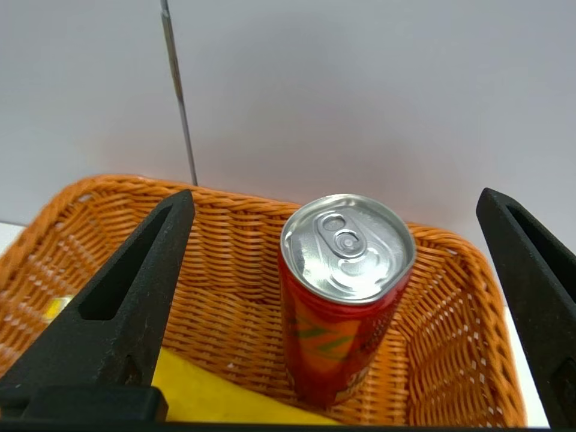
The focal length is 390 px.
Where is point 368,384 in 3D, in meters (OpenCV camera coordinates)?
(0.057, 0.119, 0.271)

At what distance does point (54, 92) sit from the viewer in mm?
249

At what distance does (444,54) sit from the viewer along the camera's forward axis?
18.6 centimetres

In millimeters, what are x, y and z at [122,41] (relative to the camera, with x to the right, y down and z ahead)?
(-90, -95, 214)

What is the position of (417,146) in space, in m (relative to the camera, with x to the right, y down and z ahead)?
(0.077, -0.042, 0.229)

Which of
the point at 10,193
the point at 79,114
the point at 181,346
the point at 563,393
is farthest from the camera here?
the point at 10,193

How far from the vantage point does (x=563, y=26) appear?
0.17 m

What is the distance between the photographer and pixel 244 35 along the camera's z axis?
19.8 cm

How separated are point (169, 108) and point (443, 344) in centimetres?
23.2

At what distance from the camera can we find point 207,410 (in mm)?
220

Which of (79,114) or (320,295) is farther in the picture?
(79,114)

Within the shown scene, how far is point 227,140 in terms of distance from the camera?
0.827 ft

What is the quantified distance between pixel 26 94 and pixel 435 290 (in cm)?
30.2

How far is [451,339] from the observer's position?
0.25m

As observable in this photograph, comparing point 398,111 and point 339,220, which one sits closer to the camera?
point 339,220

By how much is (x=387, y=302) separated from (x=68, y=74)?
0.23 meters

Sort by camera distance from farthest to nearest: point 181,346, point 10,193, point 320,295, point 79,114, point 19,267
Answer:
point 10,193 > point 181,346 > point 79,114 > point 19,267 > point 320,295

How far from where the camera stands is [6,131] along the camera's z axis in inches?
11.15

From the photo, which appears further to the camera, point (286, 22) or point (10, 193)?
point (10, 193)

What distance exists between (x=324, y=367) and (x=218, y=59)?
0.563 feet

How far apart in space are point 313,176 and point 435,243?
97 mm

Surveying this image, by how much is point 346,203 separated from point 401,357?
0.16 m

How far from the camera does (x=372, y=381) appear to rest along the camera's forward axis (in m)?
0.27
